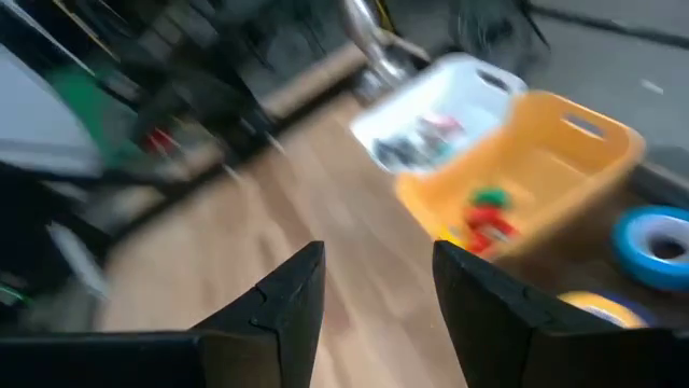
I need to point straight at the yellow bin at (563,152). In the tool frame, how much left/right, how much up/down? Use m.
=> 0.23 m right and 0.04 m down
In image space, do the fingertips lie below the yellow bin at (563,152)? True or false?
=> True
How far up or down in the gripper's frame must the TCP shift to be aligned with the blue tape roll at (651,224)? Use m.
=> 0.07 m down
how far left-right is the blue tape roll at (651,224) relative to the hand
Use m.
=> 0.24 m right
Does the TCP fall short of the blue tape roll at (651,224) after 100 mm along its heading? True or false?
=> True
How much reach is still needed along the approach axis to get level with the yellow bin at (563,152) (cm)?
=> About 29 cm
